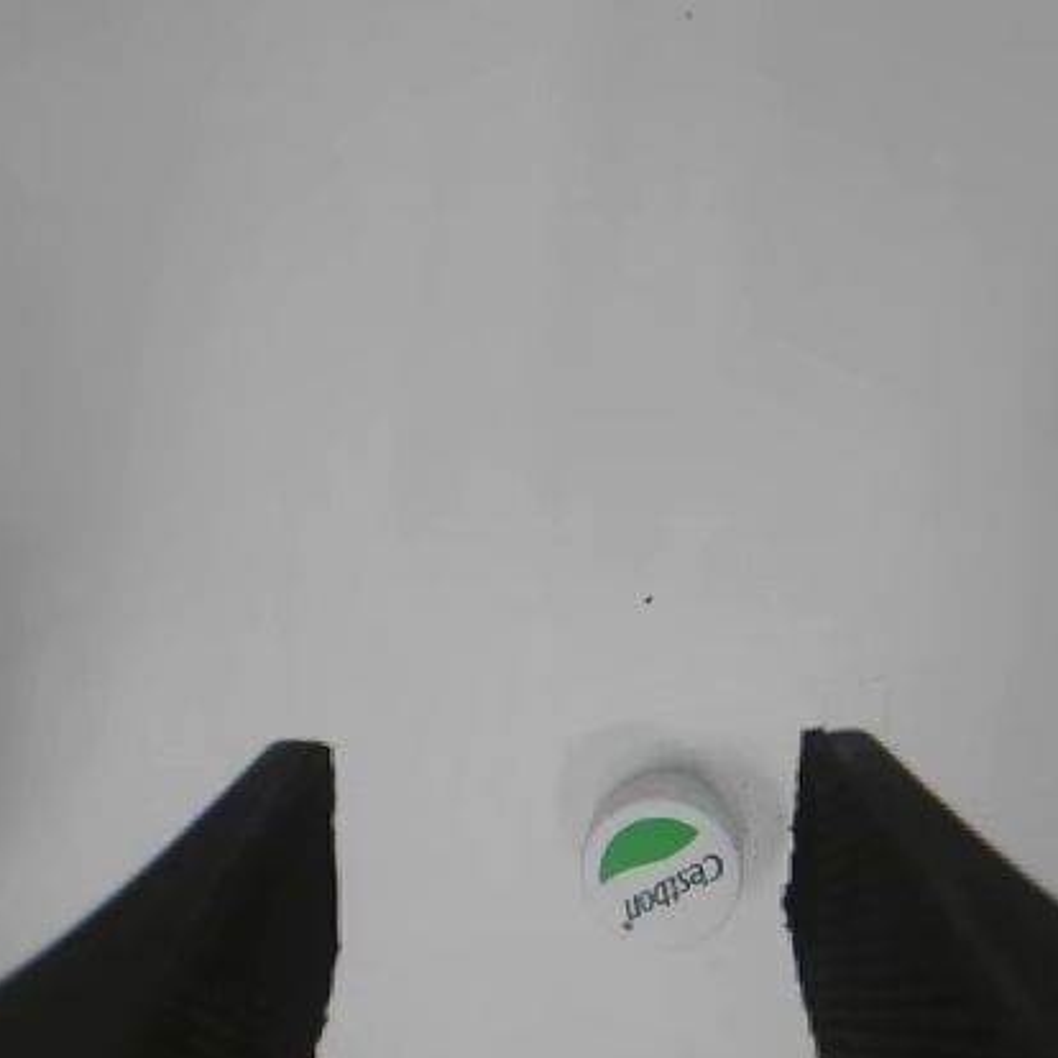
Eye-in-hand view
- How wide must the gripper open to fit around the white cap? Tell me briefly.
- Just about 30mm.
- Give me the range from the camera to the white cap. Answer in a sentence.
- It's 237mm away.
